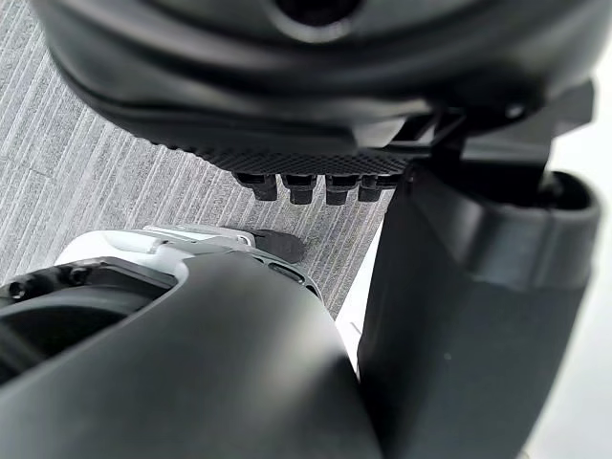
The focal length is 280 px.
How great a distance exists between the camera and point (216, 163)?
0.08 meters

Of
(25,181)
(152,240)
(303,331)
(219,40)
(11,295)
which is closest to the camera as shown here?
(219,40)

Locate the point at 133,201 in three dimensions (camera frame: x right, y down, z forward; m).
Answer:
(-0.357, -0.083, 0.544)

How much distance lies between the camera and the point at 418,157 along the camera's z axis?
6.3 centimetres

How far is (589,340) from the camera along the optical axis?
169mm

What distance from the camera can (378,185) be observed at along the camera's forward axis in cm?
11.0

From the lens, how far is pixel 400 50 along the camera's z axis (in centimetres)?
4.3

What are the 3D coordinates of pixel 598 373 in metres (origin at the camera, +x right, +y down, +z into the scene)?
(0.158, 0.073, 0.161)

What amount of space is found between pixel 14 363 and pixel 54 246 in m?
0.64

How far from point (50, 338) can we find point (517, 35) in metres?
0.12

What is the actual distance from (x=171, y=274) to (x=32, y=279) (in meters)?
0.05

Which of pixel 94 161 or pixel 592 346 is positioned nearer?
pixel 592 346

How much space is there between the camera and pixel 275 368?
64 mm

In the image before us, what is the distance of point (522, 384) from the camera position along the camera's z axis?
47mm

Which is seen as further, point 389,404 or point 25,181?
point 25,181

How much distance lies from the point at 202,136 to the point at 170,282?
0.07 metres

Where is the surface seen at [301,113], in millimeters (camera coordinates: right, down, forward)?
(-3, -24, 52)

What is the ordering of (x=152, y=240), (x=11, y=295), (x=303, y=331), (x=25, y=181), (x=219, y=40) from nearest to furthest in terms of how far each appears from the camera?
(x=219, y=40) < (x=303, y=331) < (x=11, y=295) < (x=152, y=240) < (x=25, y=181)

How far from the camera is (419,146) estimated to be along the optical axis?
0.208ft

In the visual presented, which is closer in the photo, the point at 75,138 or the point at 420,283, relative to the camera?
the point at 420,283

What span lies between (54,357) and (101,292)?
2.4cm

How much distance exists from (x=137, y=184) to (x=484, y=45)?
63.1 cm

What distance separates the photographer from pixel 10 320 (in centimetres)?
7.2
